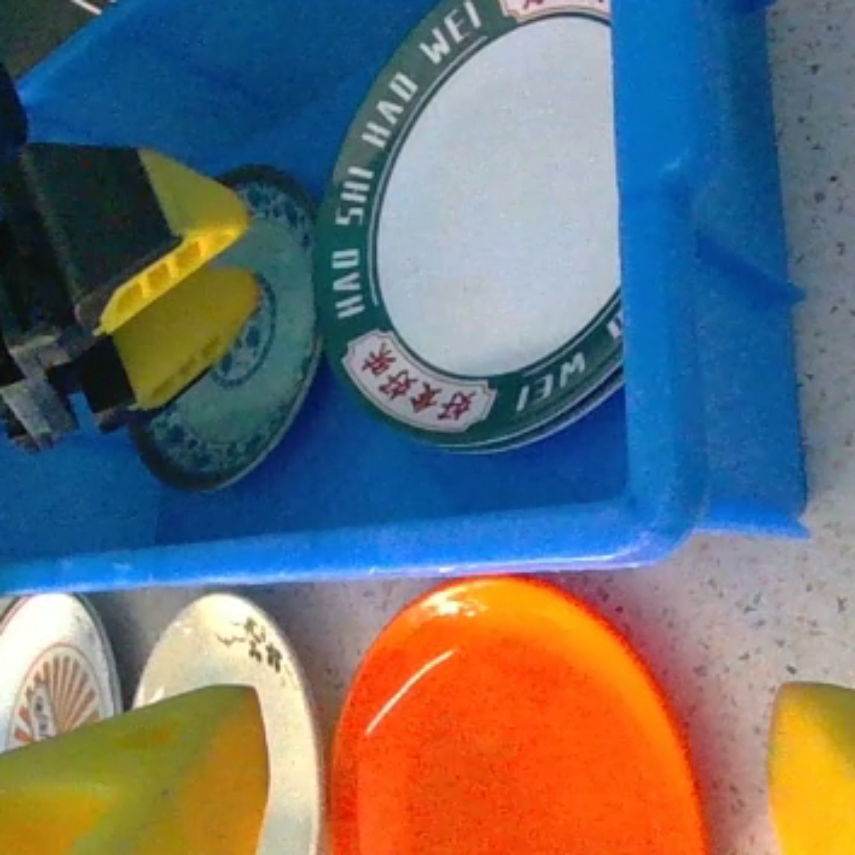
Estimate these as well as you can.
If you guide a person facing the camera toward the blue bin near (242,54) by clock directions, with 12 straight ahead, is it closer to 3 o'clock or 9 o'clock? 3 o'clock
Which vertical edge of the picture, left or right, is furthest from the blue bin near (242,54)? right
